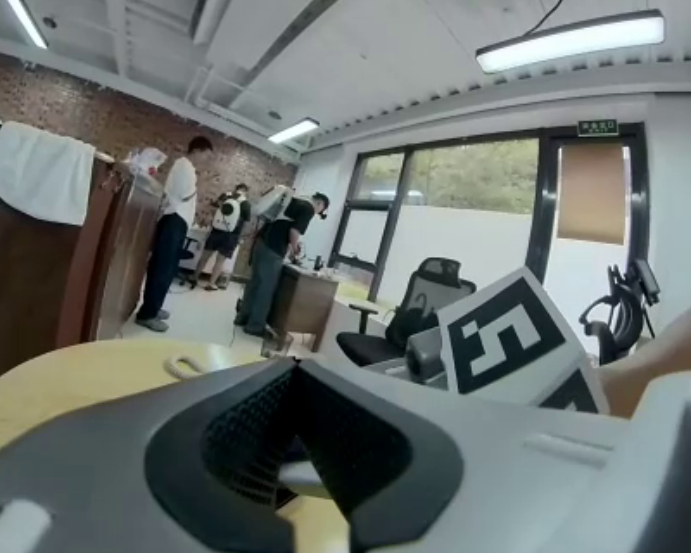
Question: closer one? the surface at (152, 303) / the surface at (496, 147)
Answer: The surface at (152, 303) is nearer the lens.

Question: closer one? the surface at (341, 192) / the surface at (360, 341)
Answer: The surface at (360, 341) is nearer the lens.

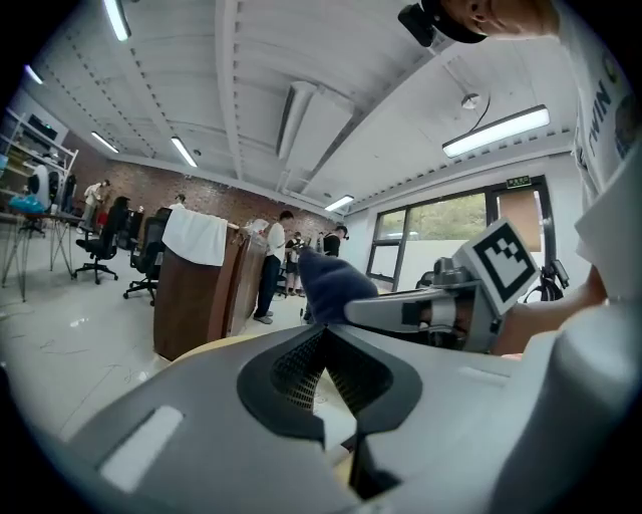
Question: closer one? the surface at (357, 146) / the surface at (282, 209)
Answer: The surface at (357, 146) is nearer the lens.

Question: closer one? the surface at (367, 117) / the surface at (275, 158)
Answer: The surface at (367, 117) is nearer the lens.

